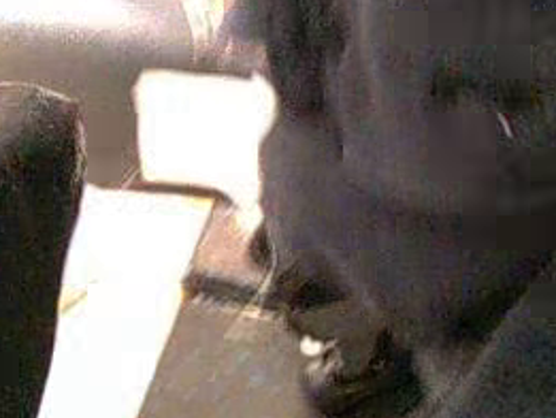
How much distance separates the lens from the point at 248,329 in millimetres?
765

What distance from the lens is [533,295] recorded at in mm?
127

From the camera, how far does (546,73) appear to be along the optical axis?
0.324ft

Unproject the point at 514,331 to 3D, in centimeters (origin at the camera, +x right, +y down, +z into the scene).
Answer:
(3.7, 1.9, 13.3)

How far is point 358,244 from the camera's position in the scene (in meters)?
0.152

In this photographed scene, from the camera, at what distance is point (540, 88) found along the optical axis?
10.1 centimetres

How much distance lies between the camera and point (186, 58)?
26.6 centimetres

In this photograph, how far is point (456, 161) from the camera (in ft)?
0.382

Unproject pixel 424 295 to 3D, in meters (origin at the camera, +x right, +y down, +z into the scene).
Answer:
(0.024, 0.014, 0.142)

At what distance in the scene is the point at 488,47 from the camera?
10.2 cm

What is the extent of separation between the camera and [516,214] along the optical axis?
11.8cm
